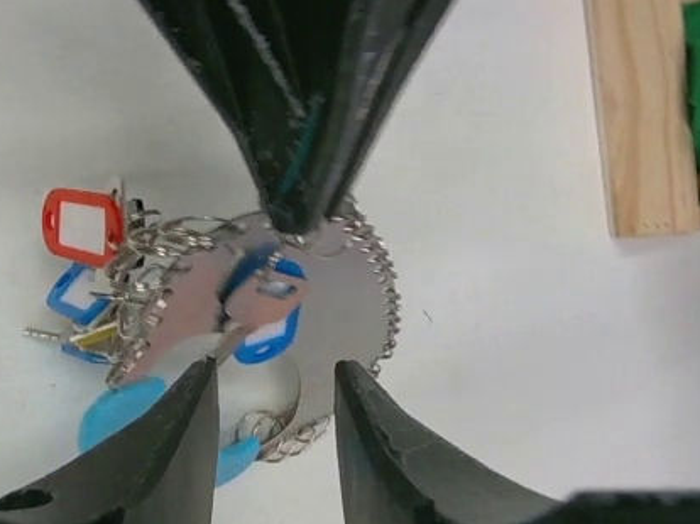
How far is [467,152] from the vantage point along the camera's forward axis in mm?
386

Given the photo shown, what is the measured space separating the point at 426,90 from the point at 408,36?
24.5 cm

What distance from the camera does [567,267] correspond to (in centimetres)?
44.5

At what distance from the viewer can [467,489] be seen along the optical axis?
0.078 metres

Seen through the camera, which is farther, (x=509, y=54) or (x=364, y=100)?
(x=509, y=54)

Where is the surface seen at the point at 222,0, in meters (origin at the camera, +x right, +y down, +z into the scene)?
(-0.026, -0.052, 0.133)

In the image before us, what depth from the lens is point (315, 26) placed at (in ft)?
0.407

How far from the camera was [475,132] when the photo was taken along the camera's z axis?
1.280ft

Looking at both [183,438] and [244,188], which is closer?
[183,438]

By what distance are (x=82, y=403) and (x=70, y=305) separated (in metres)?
0.042

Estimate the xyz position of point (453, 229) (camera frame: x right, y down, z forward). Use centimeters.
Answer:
(5.7, -1.8, 37.8)

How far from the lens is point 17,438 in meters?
0.227

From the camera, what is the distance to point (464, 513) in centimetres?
6.8

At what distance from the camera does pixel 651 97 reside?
441 millimetres

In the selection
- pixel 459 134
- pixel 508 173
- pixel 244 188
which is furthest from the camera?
pixel 508 173

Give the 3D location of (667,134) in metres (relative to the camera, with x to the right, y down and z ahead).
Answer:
(0.198, -0.079, 0.438)

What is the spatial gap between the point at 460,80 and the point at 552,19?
10.0cm

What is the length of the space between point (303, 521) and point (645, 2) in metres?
0.372

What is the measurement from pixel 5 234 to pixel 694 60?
0.405 metres

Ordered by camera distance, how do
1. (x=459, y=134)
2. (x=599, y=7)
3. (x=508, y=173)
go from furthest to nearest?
1. (x=599, y=7)
2. (x=508, y=173)
3. (x=459, y=134)

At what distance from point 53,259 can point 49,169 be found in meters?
0.033

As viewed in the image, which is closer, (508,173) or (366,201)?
(366,201)

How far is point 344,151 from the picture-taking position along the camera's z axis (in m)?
0.141
